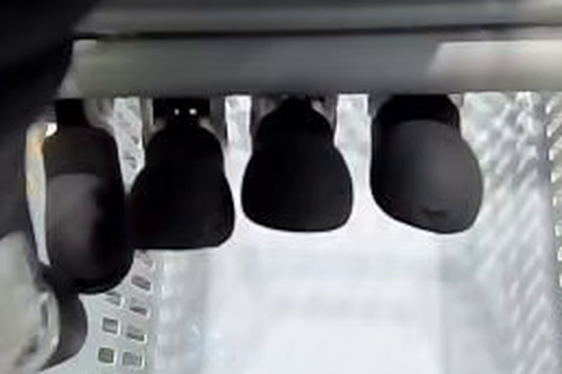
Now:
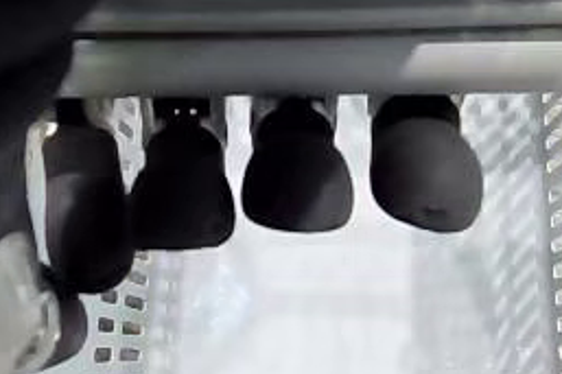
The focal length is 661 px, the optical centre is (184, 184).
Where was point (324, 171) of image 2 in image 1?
moved
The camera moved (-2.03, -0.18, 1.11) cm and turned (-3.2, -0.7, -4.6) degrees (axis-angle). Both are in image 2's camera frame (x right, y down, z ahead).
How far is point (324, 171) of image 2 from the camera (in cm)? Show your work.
Match in image 1: it moved, so can't triangulate
Estimated depth ≈ 12.2 cm
